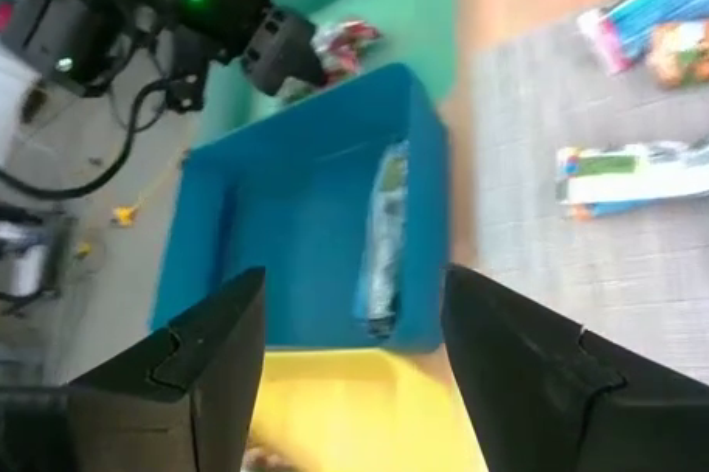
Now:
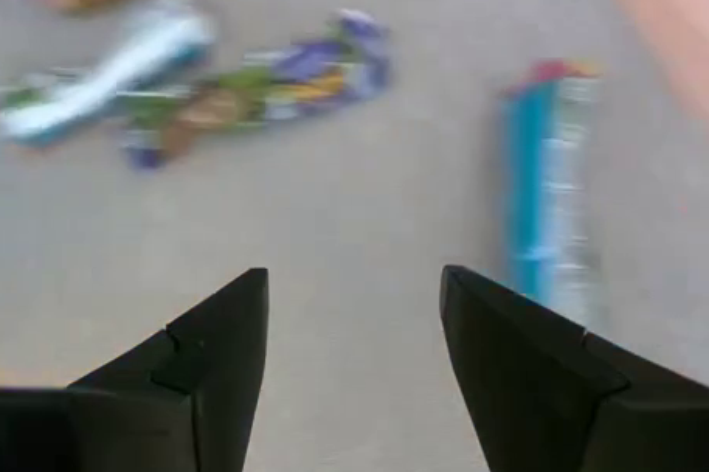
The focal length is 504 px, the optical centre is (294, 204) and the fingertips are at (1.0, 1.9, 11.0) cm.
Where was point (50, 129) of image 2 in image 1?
[629, 202]
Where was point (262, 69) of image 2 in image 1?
out of view
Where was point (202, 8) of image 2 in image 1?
out of view
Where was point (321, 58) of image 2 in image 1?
out of view
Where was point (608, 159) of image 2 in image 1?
out of view
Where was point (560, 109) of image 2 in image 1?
out of view
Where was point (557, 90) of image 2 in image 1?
out of view
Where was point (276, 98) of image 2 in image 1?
out of view
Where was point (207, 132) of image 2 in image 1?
out of view
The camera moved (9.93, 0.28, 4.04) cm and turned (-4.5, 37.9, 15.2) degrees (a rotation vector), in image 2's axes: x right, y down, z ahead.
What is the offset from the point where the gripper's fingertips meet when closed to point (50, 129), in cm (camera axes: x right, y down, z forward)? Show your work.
Match in image 1: (629, 202)
Lens distortion: small
Corrected for the turn = (629, 202) rotated by (4.5, -37.9, -15.2) degrees = (245, 132)
Disparity in x = 245 - 50 = 195 px
Pixels from centre = 245 - 294 = -49 px
Depth = (focal length * move right - pixels from centre * move ahead) / disparity = (504 * 9.93 - (-49) * 4.04) / 195 = (5004.72 - (-197.96)) / 195 = 5202.68 / 195 = 26.7 cm
Right of the camera = (x - centre x) * depth / focal length = (50 - 294) * 26.7 / 504 = -12.9 cm
Down from the camera = (y - centre y) * depth / focal length = (129 - 204) * 26.7 / 504 = -4.0 cm
From the fingertips = (right, down, depth) - fingertips = (-12.9, -4.0, 26.7) - (1.0, 1.9, 11.0) = (-13.9, -5.9, 15.7) cm
Would closing now pinch that exact spot? no
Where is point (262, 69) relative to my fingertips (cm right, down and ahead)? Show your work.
Match in image 1: out of view, so can't triangulate
Estimated depth: about 23.2 cm
Right of the camera = (x - centre x) * depth / focal length = (262 - 294) * 23.2 / 504 = -1.5 cm
Down from the camera = (y - centre y) * depth / focal length = (69 - 204) * 23.2 / 504 = -6.2 cm
From the fingertips = (right, down, depth) - fingertips = (-1.5, -6.2, 23.2) - (1.0, 1.9, 11.0) = (-2.5, -8.1, 12.2) cm
Would closing now pinch that exact spot? no
